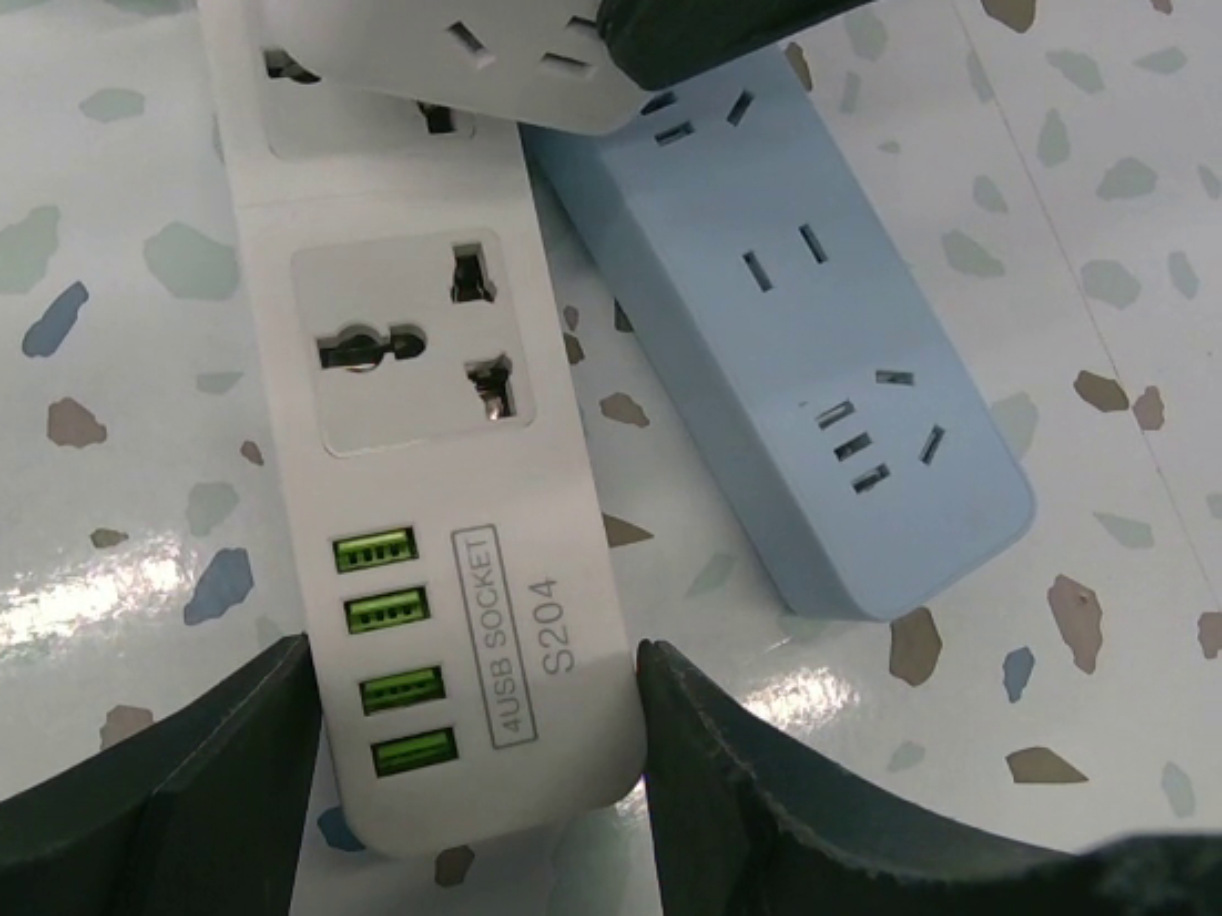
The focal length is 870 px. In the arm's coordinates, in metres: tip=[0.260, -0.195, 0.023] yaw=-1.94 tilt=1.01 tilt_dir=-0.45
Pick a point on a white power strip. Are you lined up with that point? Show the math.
White power strip: at (504, 47)
Going straight down, the gripper lands at: (478, 657)
Gap right in the picture ≈ -0.002 m
Gap up in the picture ≈ 0.074 m
Picture right, in the arm's axes = (cos(yaw), sin(yaw)) = (cos(-1.94), sin(-1.94)) = (-0.361, -0.933)
Picture up, in the arm's axes = (-sin(yaw), cos(yaw)) = (0.933, -0.361)
Move = gap right * picture right + gap up * picture up = -0.002 * (-0.361, -0.933) + 0.074 * (0.933, -0.361) = (0.070, -0.025) m
Goal = tip + move = (0.260, -0.195) + (0.070, -0.025) = (0.330, -0.220) m
Length of the move = sqrt(0.070^2 + (-0.025)^2) = 0.074 m
Lined up (within 0.02 m)? 0.074 >= 0.02, so no
